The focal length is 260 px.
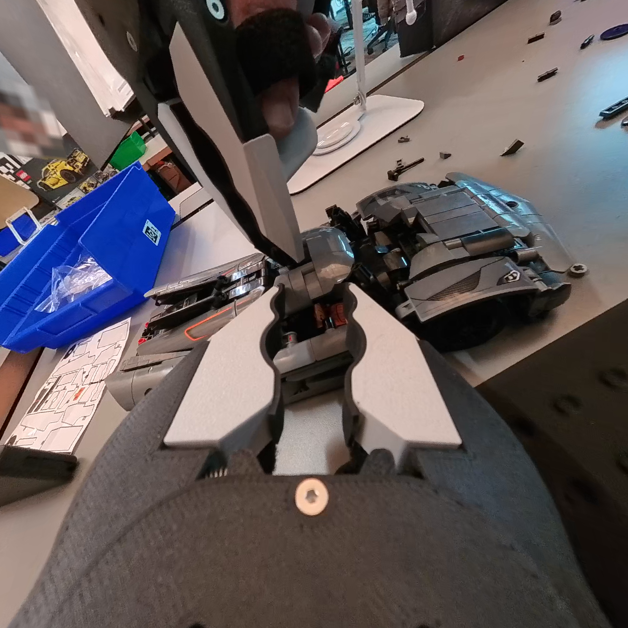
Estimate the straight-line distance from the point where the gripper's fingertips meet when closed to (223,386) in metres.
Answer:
0.088

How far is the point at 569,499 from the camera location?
0.096 m

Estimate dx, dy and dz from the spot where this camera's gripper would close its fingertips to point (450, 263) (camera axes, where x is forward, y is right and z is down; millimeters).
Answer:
(-13, 72, -11)

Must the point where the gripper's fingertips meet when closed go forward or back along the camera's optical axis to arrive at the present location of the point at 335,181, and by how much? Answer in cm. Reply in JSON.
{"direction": "forward", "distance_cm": 19.3}

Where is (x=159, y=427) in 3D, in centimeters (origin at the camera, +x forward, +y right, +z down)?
(6.5, -3.8, 2.8)

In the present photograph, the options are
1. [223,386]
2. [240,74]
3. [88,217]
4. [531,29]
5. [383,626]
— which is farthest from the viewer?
[88,217]

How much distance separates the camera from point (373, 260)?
0.532 ft

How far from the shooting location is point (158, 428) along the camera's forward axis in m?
0.065

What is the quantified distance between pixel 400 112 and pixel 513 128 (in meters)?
0.171

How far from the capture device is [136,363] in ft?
0.568

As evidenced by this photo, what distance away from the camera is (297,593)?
0.039m

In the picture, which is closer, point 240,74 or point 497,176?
point 240,74

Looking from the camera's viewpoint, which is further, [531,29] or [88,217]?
[88,217]

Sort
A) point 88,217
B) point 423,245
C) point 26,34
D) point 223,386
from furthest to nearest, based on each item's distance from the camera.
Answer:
point 88,217
point 26,34
point 423,245
point 223,386

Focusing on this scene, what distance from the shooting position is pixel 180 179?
1886 mm

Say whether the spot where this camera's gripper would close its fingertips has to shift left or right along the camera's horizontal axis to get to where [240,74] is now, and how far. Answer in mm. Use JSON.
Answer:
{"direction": "left", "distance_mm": 27}

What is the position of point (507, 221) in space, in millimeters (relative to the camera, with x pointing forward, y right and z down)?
(147, 108, -52)

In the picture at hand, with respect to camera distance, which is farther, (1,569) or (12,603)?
(1,569)

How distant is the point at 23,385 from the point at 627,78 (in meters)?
0.777

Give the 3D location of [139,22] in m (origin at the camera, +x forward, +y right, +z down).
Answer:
(0.099, -0.066, -0.110)

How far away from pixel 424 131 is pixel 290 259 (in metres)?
0.291

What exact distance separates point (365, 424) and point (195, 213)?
555 mm

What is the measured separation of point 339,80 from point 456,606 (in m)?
2.810

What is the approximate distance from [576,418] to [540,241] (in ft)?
0.287

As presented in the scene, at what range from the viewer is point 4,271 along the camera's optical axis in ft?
1.294

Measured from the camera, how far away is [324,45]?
14.6cm

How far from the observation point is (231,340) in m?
0.093
